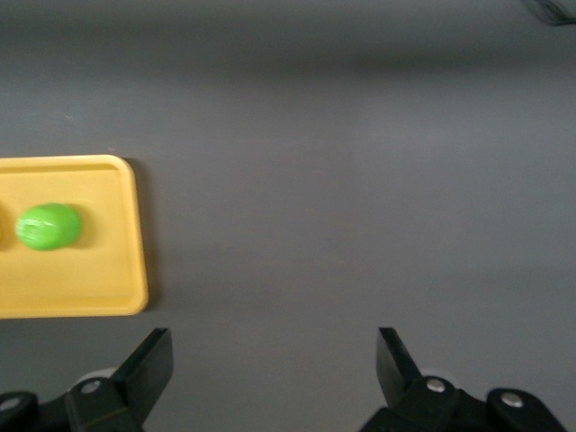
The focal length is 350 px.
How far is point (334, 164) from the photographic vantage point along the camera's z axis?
561mm

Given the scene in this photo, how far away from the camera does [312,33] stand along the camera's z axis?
52.8cm

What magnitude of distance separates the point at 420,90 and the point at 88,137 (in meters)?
0.533

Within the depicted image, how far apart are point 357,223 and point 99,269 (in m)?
0.447

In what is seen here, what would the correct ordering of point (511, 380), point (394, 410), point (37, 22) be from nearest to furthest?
point (394, 410), point (37, 22), point (511, 380)

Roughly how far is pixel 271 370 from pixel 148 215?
0.346m

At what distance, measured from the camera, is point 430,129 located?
0.550 metres

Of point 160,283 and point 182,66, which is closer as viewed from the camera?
point 182,66

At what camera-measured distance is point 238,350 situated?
618 millimetres

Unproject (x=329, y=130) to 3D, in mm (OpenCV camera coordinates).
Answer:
(63, -138, 552)

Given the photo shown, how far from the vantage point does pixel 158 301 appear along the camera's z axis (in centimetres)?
60.4

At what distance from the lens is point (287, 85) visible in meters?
0.541

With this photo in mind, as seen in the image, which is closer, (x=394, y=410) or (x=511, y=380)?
(x=394, y=410)

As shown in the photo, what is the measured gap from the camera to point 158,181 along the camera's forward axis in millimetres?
568

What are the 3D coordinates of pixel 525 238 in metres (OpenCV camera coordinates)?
(0.394, 0.036, 0.579)

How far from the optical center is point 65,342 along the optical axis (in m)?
0.619

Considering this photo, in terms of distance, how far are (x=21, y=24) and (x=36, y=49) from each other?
0.040 meters

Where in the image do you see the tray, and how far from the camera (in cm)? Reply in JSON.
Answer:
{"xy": [91, 288], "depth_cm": 60.0}
